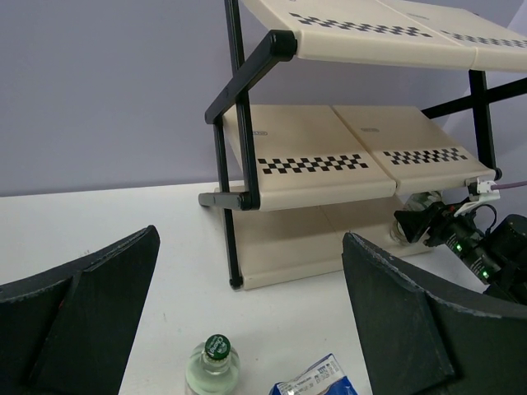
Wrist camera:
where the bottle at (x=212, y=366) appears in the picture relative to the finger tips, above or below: below
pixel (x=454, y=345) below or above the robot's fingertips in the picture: below
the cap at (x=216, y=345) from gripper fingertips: 236 mm
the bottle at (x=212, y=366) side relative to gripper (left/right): left
